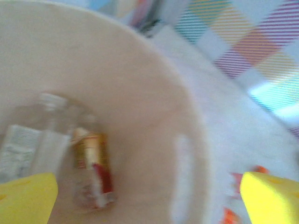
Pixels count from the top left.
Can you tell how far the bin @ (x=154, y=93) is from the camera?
roughly 214 mm
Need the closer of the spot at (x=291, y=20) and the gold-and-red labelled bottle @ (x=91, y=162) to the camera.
the gold-and-red labelled bottle @ (x=91, y=162)
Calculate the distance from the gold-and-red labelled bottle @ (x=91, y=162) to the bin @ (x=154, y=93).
roughly 195 mm
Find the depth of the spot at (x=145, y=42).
roughly 174 mm
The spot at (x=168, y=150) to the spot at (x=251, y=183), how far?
roughly 131 mm
